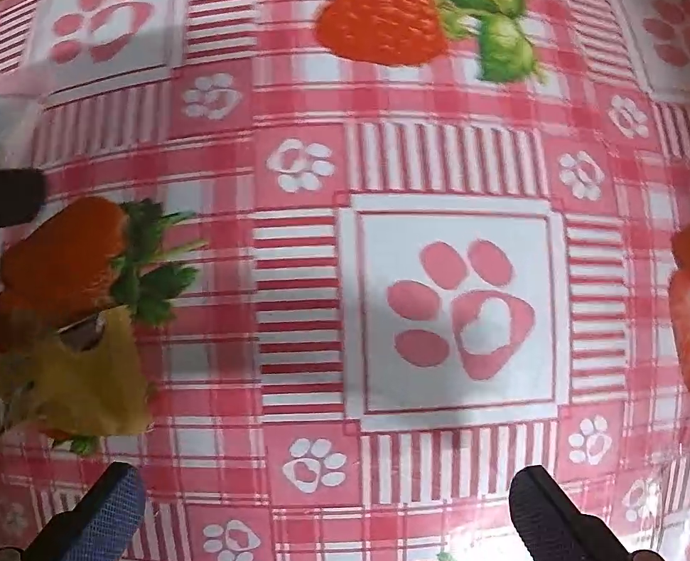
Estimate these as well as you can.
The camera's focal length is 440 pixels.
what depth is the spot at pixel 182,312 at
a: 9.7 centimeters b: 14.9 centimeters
b
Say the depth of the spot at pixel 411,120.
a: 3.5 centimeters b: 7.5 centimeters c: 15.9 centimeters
c
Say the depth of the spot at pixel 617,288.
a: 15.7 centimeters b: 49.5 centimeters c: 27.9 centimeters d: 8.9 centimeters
a
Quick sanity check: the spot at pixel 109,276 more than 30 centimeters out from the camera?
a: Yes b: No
b
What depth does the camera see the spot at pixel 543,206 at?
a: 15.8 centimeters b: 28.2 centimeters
a
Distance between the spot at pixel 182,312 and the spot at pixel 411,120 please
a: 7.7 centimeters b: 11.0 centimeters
b
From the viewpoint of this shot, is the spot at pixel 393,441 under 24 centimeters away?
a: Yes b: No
a
